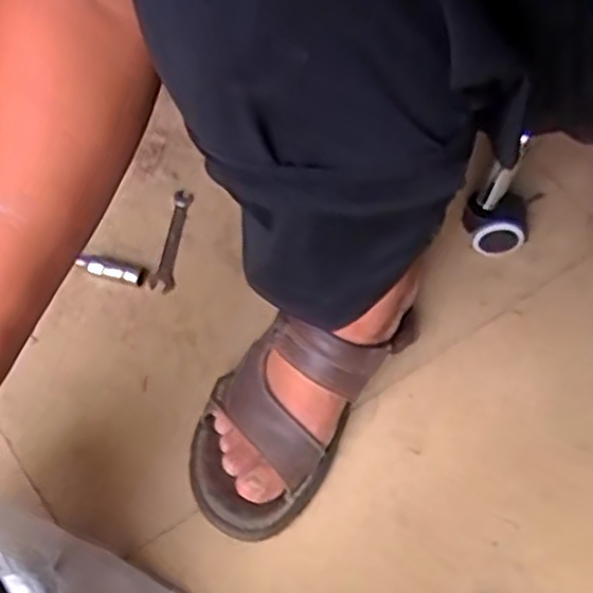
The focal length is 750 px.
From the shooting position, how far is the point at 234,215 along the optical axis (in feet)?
2.57

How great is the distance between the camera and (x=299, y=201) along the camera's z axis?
0.37 meters

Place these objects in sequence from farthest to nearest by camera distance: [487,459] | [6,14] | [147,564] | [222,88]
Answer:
[487,459] → [147,564] → [6,14] → [222,88]

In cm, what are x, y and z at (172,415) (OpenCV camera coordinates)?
(-11.2, 10.7, 66.0)

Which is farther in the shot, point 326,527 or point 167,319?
point 167,319

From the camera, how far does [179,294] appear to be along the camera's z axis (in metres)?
0.73

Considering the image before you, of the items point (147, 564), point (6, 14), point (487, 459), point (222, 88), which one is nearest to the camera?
point (222, 88)

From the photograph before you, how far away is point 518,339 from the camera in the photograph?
2.396ft

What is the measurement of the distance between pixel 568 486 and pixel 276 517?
26.2cm

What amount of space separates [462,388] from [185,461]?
10.25 inches

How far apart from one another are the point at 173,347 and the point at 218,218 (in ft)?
0.51

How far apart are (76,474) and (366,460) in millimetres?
253

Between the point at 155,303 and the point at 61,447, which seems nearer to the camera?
the point at 61,447

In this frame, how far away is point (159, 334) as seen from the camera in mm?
701

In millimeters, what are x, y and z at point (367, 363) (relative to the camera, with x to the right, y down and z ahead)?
(57, 56, 612)

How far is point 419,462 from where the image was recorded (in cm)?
65.3

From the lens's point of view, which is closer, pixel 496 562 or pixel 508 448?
pixel 496 562

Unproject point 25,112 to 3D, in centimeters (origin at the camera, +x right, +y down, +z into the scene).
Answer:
(-13.7, -9.1, 38.9)

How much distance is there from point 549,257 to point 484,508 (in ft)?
0.91

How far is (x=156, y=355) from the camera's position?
0.69m

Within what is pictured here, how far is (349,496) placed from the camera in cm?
63.3

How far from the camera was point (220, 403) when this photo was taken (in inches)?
24.01

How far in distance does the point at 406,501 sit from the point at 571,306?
0.26 metres
